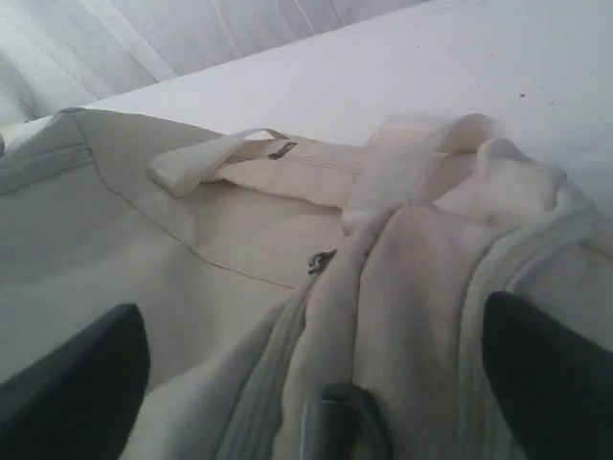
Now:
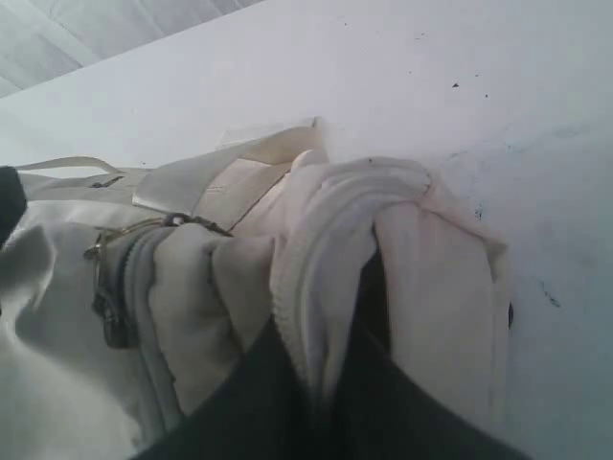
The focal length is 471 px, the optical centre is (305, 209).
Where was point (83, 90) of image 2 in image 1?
[168, 97]
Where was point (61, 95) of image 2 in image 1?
[147, 101]
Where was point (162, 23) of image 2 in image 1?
[240, 45]
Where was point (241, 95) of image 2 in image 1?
[320, 99]
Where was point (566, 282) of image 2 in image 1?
out of view
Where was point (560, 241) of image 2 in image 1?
out of view
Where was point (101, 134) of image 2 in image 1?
hidden
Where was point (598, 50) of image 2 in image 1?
out of view
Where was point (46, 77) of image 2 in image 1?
[126, 91]
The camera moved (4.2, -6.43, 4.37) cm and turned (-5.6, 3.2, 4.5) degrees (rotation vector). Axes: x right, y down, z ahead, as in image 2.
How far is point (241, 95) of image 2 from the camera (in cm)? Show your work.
Same point in image 1: (320, 99)
Lens distortion: small
With the camera's turn undone = (320, 99) rotated by (5.6, -3.2, -4.5) degrees = (283, 49)
Shift in y = 49 - 95 = -46 px
Pixels from centre = 49 - 209 = -160 px
Depth = (focal length × move down - pixels from centre × move ahead) / shift = (471 × (-6.43) - (-160) × 4.37) / (-46) = (-3028.53 - (-699.2)) / (-46) = -2329.33 / (-46) = 50.6 cm
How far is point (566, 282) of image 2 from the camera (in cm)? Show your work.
Same point in image 1: out of view, so can't triangulate
Estimated depth ≈ 27.3 cm
